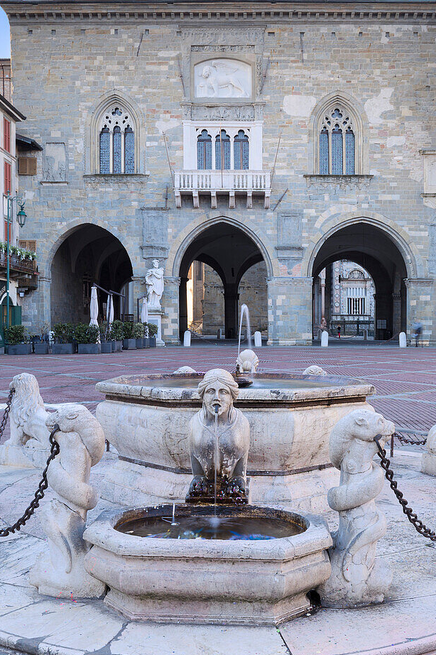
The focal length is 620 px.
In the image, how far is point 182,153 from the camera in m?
26.0

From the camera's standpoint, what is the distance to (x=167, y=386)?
6.01m

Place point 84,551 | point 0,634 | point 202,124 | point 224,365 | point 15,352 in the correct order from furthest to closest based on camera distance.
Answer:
1. point 202,124
2. point 15,352
3. point 224,365
4. point 84,551
5. point 0,634

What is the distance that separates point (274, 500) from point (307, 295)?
22599 millimetres

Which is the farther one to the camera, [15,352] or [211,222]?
[211,222]

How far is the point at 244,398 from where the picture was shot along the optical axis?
4330mm

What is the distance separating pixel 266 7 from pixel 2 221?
14.3 metres

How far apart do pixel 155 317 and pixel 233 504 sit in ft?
75.7

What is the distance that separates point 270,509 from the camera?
3.43 m

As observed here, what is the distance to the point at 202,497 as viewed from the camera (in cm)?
367

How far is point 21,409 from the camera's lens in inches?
232

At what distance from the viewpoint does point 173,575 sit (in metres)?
2.79

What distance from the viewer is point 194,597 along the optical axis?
279 centimetres

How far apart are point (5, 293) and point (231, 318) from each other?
16.6 m

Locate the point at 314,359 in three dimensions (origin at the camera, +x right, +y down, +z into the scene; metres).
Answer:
(2.82, 0.94, 18.27)

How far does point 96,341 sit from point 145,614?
20108mm

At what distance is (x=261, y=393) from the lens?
14.3 ft

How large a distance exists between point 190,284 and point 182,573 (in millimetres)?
47112

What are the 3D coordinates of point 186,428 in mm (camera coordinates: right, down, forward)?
(-219, 700, 4344)

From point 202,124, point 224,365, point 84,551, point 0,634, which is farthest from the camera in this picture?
point 202,124

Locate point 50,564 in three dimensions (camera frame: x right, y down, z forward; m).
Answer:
(-0.84, 1.19, 3.19)

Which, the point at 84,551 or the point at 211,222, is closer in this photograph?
the point at 84,551

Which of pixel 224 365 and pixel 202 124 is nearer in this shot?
pixel 224 365
